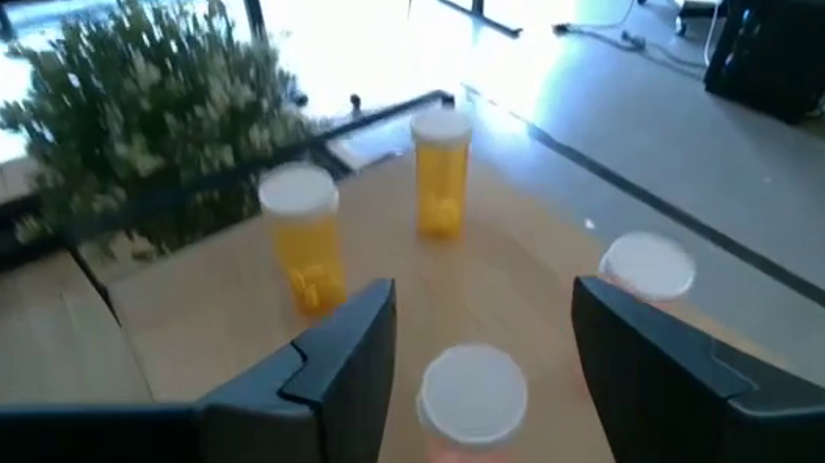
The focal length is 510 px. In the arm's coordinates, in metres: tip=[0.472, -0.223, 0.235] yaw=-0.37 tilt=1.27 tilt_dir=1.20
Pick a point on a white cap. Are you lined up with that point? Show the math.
White cap: pixel (474, 390)
Where the gripper would land if lowered straight down: (485, 380)
Gap right in the image ≈ -0.003 m
Gap up in the image ≈ -0.003 m
Image right, in the arm's axes = (cos(yaw), sin(yaw)) = (cos(-0.37), sin(-0.37)) = (0.932, -0.362)
Image up, in the arm's axes = (-sin(yaw), cos(yaw)) = (0.362, 0.932)
Move = gap right × image right + gap up × image up = -0.003 × (0.932, -0.362) + (-0.003) × (0.362, 0.932) = (-0.004, -0.002) m
Goal = tip + move = (0.472, -0.223) + (-0.004, -0.002) = (0.468, -0.225) m
Length of the move = √((-0.004)² + (-0.002)²) = 0.004 m
Lined up (within 0.02 m)? 0.004 < 0.02, so yes
